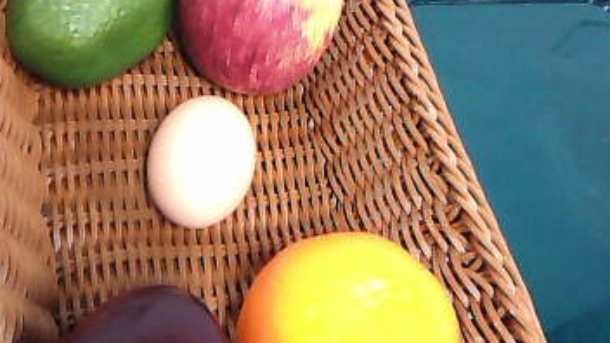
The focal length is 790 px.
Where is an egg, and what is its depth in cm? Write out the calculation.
Position in the image: (203, 142)
Endpoints: (201, 97), (201, 227)
Span in pixels = 227 − 97 = 130 px
True span ≈ 5.3 cm
Depth = focal length × true span / span in pixels = 790 × 5.3 / 130 = 32.2 cm
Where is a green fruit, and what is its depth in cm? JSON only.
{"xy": [89, 12], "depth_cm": 31.4}
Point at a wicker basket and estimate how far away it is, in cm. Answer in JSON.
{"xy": [58, 229], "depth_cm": 32.0}
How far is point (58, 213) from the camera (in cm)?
32.3
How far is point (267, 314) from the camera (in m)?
0.27
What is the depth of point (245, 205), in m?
0.34
